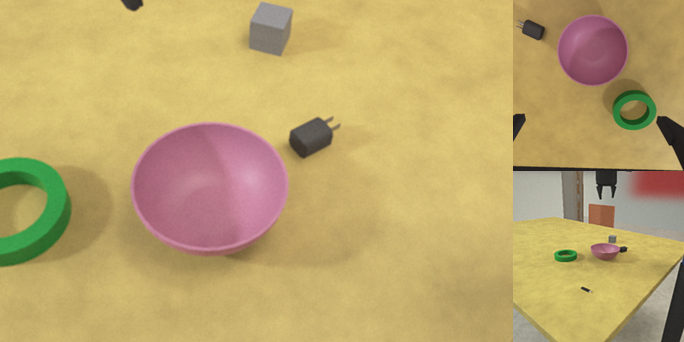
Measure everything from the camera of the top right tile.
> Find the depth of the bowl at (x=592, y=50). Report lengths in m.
0.384
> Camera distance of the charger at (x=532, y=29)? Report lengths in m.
0.340
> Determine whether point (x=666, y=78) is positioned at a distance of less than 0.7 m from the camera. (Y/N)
Y.
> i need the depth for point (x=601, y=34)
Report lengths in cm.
36.9
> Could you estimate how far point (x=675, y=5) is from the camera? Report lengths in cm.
35.5
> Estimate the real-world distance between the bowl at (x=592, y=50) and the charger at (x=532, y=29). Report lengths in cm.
14.0
